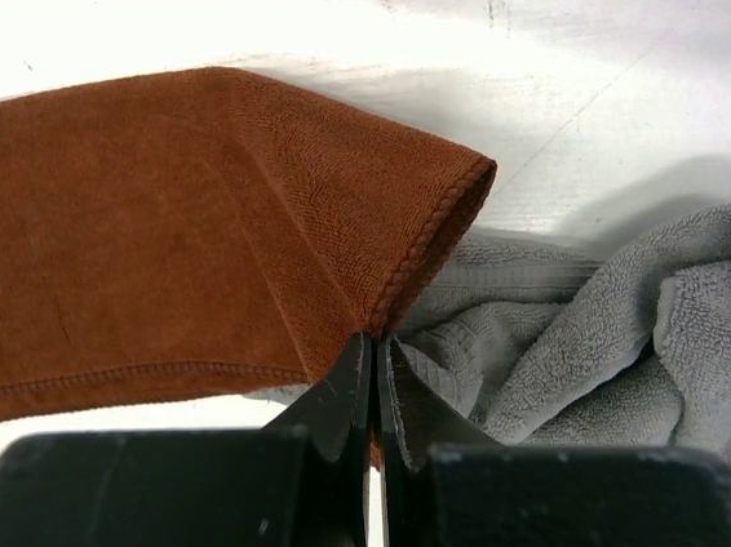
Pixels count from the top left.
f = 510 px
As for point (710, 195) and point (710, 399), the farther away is point (710, 195).
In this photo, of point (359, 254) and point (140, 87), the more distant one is point (140, 87).
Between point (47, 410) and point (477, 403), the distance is 219 mm.
